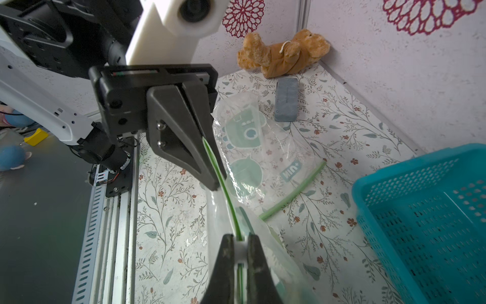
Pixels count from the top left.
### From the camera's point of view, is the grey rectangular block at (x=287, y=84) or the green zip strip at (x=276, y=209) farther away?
My answer is the grey rectangular block.

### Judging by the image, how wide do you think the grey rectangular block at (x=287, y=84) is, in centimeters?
6.7 cm or so.

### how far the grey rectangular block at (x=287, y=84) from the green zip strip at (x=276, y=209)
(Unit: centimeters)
Best guess: 38.1 cm.

